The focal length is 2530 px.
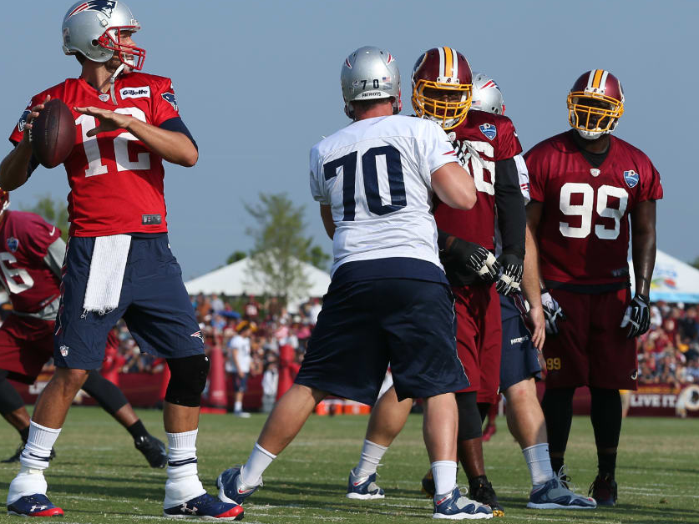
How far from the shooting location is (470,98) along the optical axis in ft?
39.6

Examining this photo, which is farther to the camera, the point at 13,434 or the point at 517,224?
the point at 13,434

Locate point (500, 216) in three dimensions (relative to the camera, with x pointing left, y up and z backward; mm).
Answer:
(-741, 223, -12386)

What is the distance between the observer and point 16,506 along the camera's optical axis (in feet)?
35.9

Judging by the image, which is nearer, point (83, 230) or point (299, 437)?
point (83, 230)

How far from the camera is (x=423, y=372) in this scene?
10.6 metres

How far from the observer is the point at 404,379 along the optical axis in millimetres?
10632

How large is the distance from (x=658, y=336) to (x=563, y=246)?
149ft

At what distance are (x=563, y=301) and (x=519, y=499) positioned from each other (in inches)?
43.3

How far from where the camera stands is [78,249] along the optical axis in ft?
36.1

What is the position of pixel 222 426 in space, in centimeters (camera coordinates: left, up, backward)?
(178, -231, -3545)

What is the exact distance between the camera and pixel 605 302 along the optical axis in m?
13.7

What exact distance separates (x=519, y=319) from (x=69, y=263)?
9.63 feet

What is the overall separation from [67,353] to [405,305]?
1.50m

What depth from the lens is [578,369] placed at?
13.6 metres

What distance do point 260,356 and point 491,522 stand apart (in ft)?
160

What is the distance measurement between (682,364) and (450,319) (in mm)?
45326

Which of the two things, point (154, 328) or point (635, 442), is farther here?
point (635, 442)

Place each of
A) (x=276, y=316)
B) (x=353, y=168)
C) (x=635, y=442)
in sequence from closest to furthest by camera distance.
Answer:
(x=353, y=168), (x=635, y=442), (x=276, y=316)

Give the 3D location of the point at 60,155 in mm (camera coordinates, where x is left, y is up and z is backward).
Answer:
(1206, 444, -10563)

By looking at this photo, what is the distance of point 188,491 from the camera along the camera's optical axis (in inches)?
434

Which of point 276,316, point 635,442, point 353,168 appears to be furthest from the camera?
point 276,316

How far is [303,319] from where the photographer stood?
235 feet
